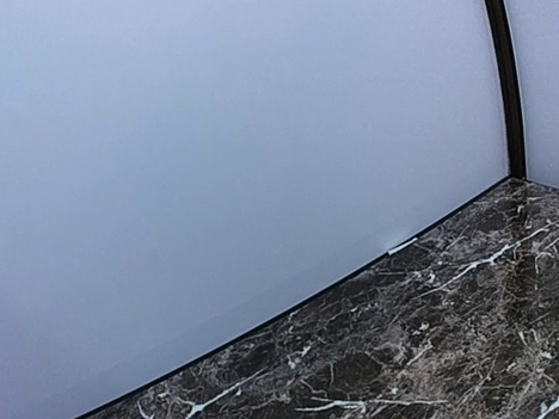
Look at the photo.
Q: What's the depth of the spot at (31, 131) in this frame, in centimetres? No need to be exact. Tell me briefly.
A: The spot at (31, 131) is at a depth of 42 centimetres.
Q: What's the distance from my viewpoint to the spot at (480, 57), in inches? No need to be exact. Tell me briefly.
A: Along the camera's viewing axis, the spot at (480, 57) is 28 inches out.
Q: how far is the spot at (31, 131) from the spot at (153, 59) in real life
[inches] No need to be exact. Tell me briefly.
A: Taking depth into account, the spot at (153, 59) and the spot at (31, 131) are 7 inches apart.
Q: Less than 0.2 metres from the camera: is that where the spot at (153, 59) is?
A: No
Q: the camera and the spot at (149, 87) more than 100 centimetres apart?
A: No
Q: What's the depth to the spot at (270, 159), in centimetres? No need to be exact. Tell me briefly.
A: The spot at (270, 159) is at a depth of 57 centimetres.
